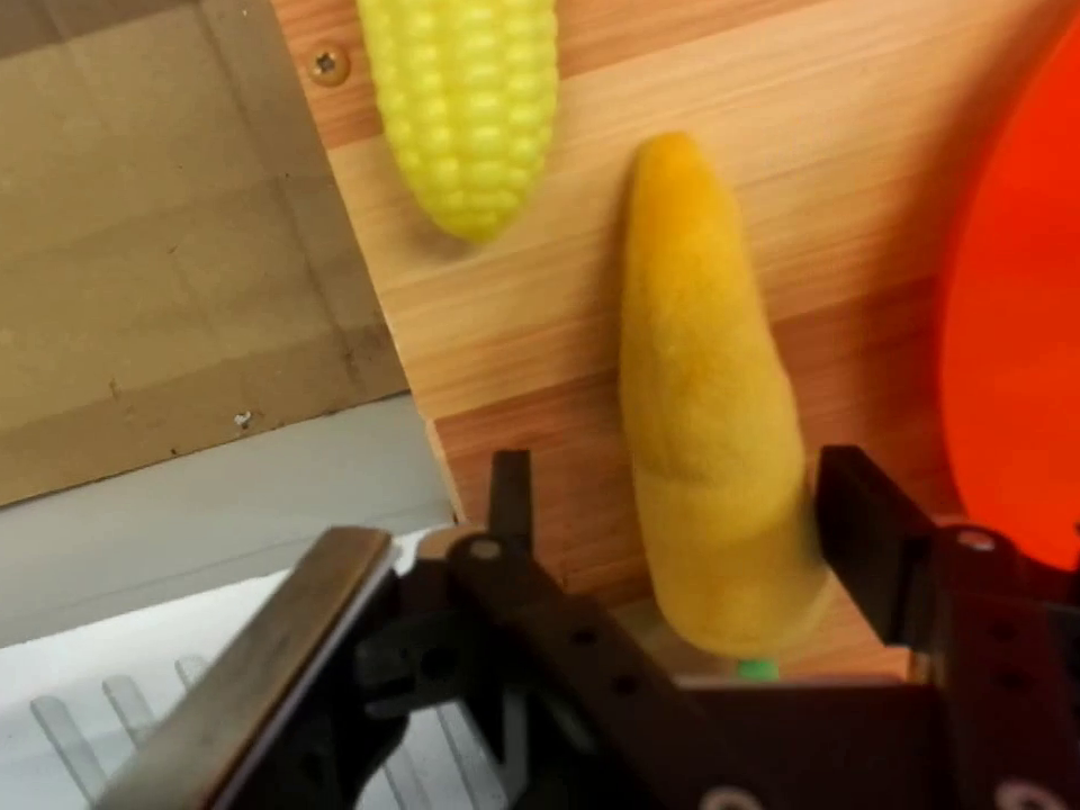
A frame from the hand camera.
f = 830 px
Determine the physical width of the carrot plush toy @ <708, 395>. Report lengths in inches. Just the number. 1.3
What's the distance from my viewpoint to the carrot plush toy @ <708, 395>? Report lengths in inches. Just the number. 5.8
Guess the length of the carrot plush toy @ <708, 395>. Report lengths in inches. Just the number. 4.1
